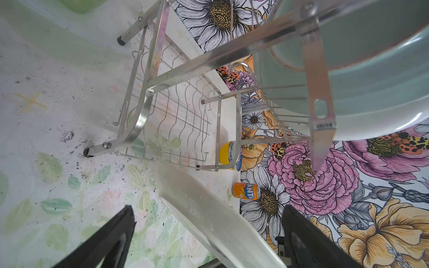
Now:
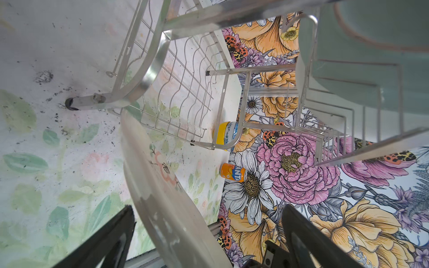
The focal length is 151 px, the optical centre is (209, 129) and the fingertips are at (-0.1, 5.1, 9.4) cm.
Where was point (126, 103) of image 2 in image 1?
[128, 145]
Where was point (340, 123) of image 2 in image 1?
[307, 128]
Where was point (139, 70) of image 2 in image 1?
[132, 120]
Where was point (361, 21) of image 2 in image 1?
[288, 55]
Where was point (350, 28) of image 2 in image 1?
[282, 61]
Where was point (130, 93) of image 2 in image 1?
[127, 138]
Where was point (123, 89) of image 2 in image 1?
[123, 134]
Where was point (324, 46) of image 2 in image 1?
[269, 75]
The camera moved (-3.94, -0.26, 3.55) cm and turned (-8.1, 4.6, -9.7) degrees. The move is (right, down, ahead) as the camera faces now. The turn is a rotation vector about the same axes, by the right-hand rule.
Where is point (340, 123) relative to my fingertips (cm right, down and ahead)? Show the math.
Same point in image 1: (307, 128)
Lens distortion: small
Without the rotation = (307, 128) rotated by (8.1, -4.6, 9.7) degrees = (292, 122)
Shift in x = 292 − 340 = -48 px
Pixels from centre = 292 − 209 = 83 px
Depth = (focal length × move right − pixels from centre × move ahead) ÷ shift = (151 × (-3.94) − 83 × 3.55) ÷ (-48) = (-594.94 − 294.65) ÷ (-48) = -889.59 ÷ (-48) = 18.5 cm
Right of the camera ≈ 16.2 cm
Down from the camera ≈ -0.6 cm
From the fingertips = (right, down, depth) − fingertips = (16.2, -0.6, 18.5) − (-0.1, 5.1, 9.4) = (16.3, -5.7, 9.1) cm
Between the fingers? no
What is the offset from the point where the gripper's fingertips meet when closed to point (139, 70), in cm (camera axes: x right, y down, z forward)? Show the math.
Same point in image 1: (132, 120)
Lens distortion: small
Without the rotation = (132, 120) rotated by (8.1, -4.6, 9.7) degrees = (119, 82)
Shift in x = 119 − 139 = -20 px
Pixels from centre = 119 − 209 = -90 px
Depth = (focal length × move right − pixels from centre × move ahead) ÷ shift = (151 × (-3.94) − (-90) × 3.55) ÷ (-20) = (-594.94 − (-319.5)) ÷ (-20) = -275.44 ÷ (-20) = 13.8 cm
Right of the camera ≈ -6.3 cm
Down from the camera ≈ -5.0 cm
From the fingertips = (right, down, depth) − fingertips = (-6.3, -5.0, 13.8) − (-0.1, 5.1, 9.4) = (-6.2, -10.1, 4.4) cm
Between the fingers? no
